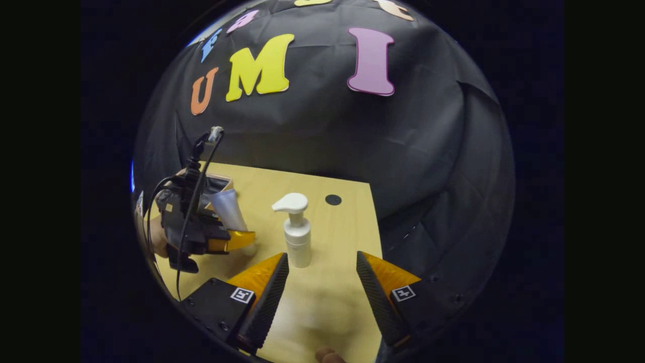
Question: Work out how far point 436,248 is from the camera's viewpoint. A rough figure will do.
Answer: ~58 centimeters

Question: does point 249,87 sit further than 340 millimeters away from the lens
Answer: yep

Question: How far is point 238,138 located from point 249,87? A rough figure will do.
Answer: ~27 centimeters

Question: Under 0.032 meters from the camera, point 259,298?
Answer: nope

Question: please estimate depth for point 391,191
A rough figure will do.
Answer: ~64 centimeters

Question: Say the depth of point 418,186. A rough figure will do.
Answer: ~61 centimeters

